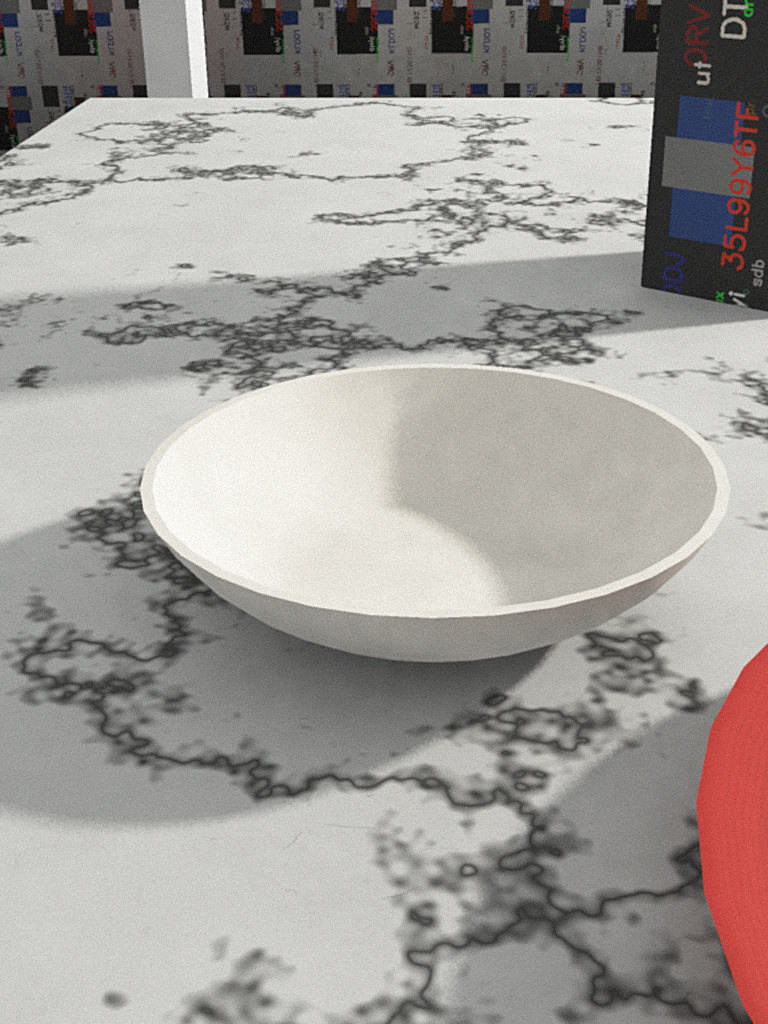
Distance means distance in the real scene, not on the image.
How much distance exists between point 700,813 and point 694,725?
6.6 cm

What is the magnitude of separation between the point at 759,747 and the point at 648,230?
0.351 meters

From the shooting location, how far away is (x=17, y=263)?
623 millimetres

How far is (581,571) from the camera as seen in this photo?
0.353 meters

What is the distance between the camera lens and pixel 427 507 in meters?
0.387

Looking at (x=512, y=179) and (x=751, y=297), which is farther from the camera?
(x=512, y=179)

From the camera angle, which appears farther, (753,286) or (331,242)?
(331,242)

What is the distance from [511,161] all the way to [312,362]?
1.118ft

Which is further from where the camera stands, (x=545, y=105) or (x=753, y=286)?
(x=545, y=105)

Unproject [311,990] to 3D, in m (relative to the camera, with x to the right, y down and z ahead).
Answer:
(-0.012, 0.082, 0.233)

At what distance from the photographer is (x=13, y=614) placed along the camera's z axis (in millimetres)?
346

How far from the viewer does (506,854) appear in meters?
0.263

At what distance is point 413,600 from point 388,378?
8.7cm

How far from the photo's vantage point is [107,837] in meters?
0.269

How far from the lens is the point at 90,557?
37.2 cm

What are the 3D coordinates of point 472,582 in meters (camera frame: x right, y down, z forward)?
(0.023, 0.018, 0.348)

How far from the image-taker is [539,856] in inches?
10.32
